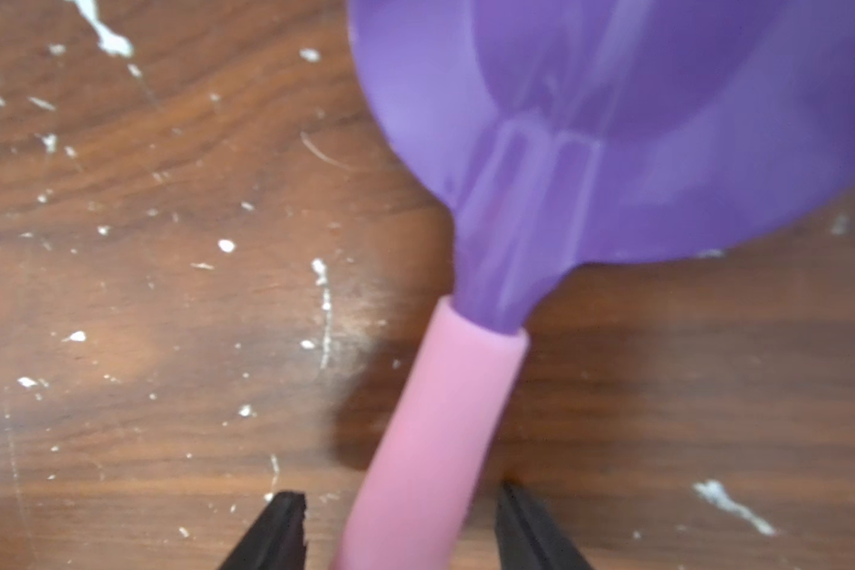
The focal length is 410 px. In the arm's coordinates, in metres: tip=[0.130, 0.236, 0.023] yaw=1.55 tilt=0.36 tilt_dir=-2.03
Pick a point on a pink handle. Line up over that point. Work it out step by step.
Pink handle: pixel (407, 518)
Spot straight below the gripper: (385, 514)
Offset right in the image ≈ 0.009 m
Offset up in the image ≈ 0.013 m
Image right, in the arm's axes = (cos(yaw), sin(yaw)) = (cos(1.55), sin(1.55)) = (0.021, 1.000)
Image up, in the arm's axes = (-sin(yaw), cos(yaw)) = (-1.000, 0.021)
Move = offset right * image right + offset up * image up = 0.009 * (0.021, 1.000) + 0.013 * (-1.000, 0.021) = (-0.013, 0.009) m
Target = tip + move = (0.130, 0.236) + (-0.013, 0.009) = (0.117, 0.245) m
Length of the move = sqrt((-0.013)^2 + 0.009^2) = 0.016 m
Lined up before the move (within 0.02 m)? 0.016 < 0.02, so yes
